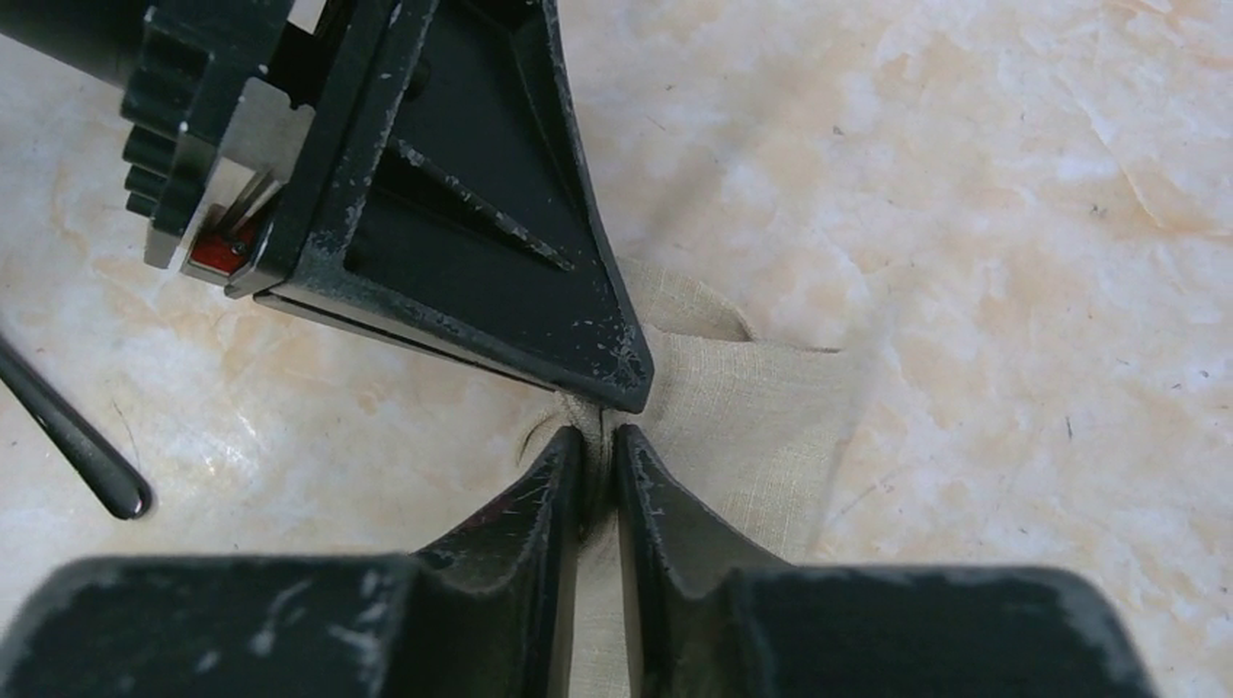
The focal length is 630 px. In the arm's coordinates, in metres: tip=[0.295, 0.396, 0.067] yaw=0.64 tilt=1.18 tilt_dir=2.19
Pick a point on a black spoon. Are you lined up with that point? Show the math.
Black spoon: at (114, 479)
Going straight down, the gripper lands at: (593, 466)
Gap right in the image: about -0.141 m
Gap up in the image: about -0.006 m
Image right, in the arm's axes = (cos(yaw), sin(yaw)) = (cos(0.64), sin(0.64)) = (0.802, 0.597)
Image up, in the arm's axes = (-sin(yaw), cos(yaw)) = (-0.597, 0.802)
Move = gap right * image right + gap up * image up = -0.141 * (0.802, 0.597) + (-0.006) * (-0.597, 0.802) = (-0.110, -0.089) m
Goal = tip + move = (0.295, 0.396) + (-0.110, -0.089) = (0.185, 0.307) m
Length of the move = sqrt((-0.110)^2 + (-0.089)^2) = 0.141 m
Lined up (within 0.02 m)? 0.141 >= 0.02, so no
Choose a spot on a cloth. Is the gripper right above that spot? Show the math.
Cloth: at (746, 422)
Going straight down, the gripper lands at: (593, 466)
Gap right in the image: about 0.046 m
Gap up in the image: about 0.013 m
Image right, in the arm's axes = (cos(yaw), sin(yaw)) = (cos(0.64), sin(0.64)) = (0.802, 0.597)
Image up, in the arm's axes = (-sin(yaw), cos(yaw)) = (-0.597, 0.802)
Move = gap right * image right + gap up * image up = 0.046 * (0.802, 0.597) + 0.013 * (-0.597, 0.802) = (0.029, 0.038) m
Goal = tip + move = (0.295, 0.396) + (0.029, 0.038) = (0.324, 0.434) m
Length of the move = sqrt(0.029^2 + 0.038^2) = 0.048 m
Lined up (within 0.02 m)? 0.048 >= 0.02, so no
